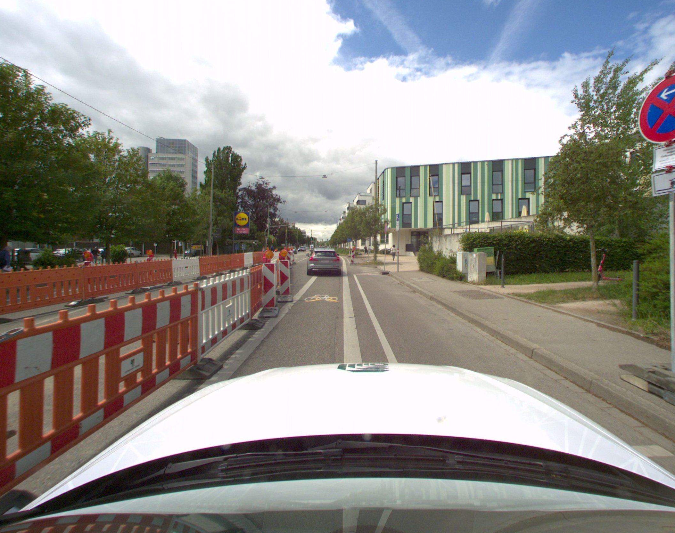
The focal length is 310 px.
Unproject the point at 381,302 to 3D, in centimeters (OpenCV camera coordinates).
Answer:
(125, 99, 862)

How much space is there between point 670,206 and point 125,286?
13.8 meters

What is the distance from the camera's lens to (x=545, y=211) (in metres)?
8.10

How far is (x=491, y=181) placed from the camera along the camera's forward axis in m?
34.5

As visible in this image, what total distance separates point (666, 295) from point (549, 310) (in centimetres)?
189

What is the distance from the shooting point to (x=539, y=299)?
760 centimetres

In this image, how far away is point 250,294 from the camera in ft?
20.1

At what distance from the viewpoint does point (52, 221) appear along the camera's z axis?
15.9 meters

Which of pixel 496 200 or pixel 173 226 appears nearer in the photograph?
pixel 173 226

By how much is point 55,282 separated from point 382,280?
11.2 m

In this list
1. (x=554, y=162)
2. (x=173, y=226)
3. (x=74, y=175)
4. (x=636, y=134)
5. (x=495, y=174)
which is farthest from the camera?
(x=495, y=174)

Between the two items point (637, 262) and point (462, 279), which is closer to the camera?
point (637, 262)

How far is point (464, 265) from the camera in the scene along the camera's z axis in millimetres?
12387

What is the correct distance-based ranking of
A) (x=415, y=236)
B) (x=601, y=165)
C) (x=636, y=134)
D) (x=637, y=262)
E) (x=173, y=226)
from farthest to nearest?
(x=415, y=236), (x=173, y=226), (x=601, y=165), (x=637, y=262), (x=636, y=134)

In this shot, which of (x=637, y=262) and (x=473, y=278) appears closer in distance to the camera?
(x=637, y=262)

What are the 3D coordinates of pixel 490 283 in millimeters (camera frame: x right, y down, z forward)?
(5583, 583, 10911)

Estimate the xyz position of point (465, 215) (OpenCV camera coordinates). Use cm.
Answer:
(1546, -606, 3580)

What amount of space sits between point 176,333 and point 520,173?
3904 centimetres

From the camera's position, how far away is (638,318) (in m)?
5.12

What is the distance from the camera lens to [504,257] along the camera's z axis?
9953 mm

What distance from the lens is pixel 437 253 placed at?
16324 mm

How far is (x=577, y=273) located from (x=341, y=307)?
34.6 ft

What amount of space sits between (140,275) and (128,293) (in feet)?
2.62
